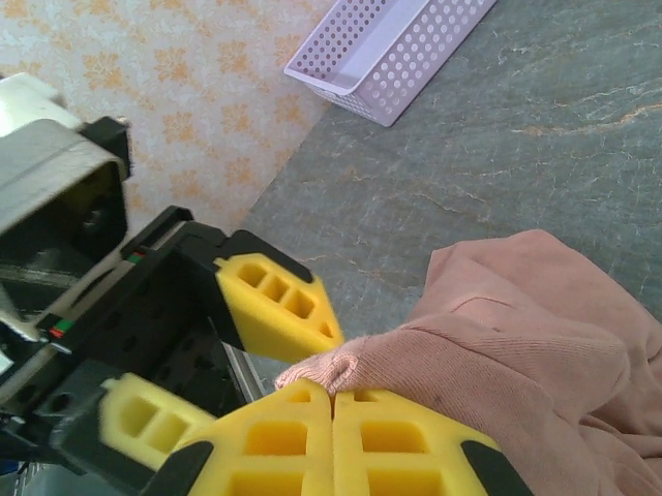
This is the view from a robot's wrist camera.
How far into the scene is point (x=8, y=160), counting from the camera? No need to be exact.
The estimated depth of point (x=8, y=160) from the camera is 10 centimeters.
Compare point (x=251, y=382) with point (x=268, y=31): which one is closer to the camera?
Comparing how far point (x=251, y=382) and point (x=268, y=31) are from the camera, the nearer is point (x=251, y=382).
does point (x=220, y=114) sit further than 30 centimeters away from the lens
Yes.
